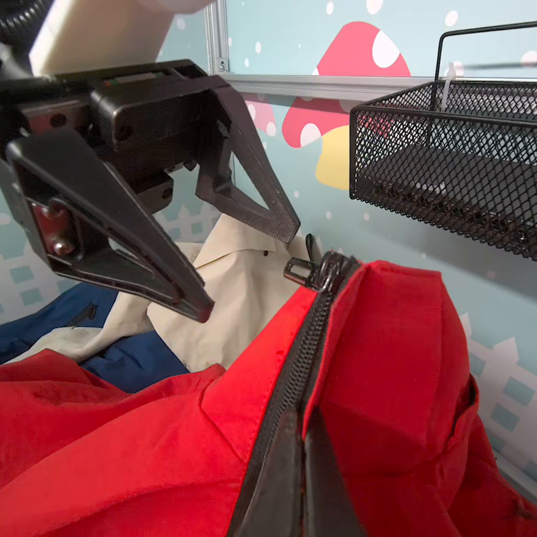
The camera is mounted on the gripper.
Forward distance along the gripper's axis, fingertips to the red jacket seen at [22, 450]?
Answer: 8 cm.
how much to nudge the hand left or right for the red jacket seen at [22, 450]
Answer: Left by 22 cm.
